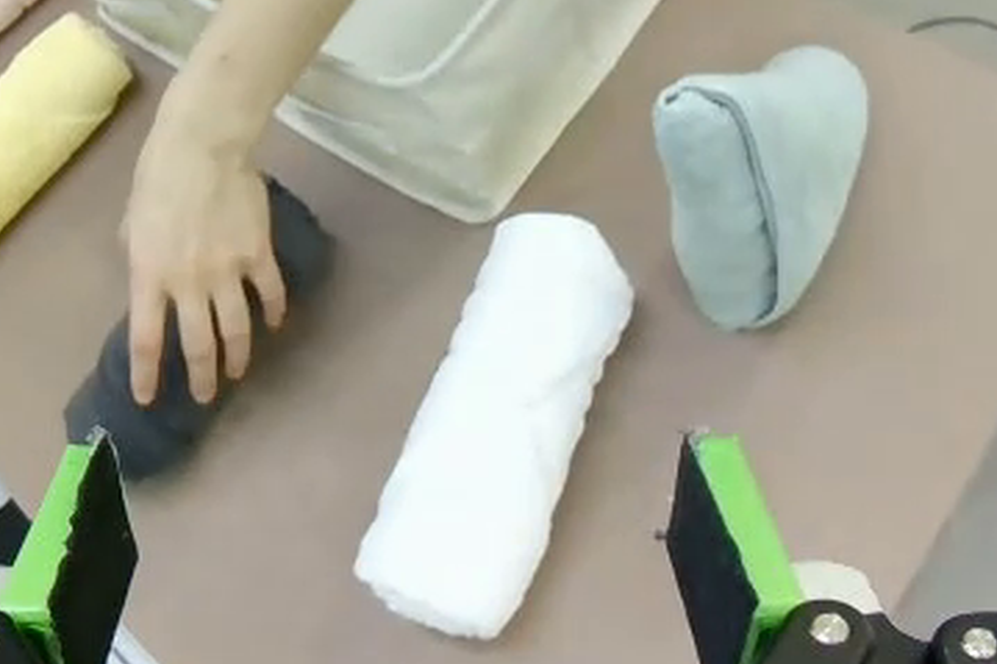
**Question:** How long is the white roll @ <454, 543>, as best you can tell? I need it in m.
**Answer:** 0.219

**Question:** Does the white roll @ <454, 543> measure less than 0.05m from side to side?
**Answer:** no

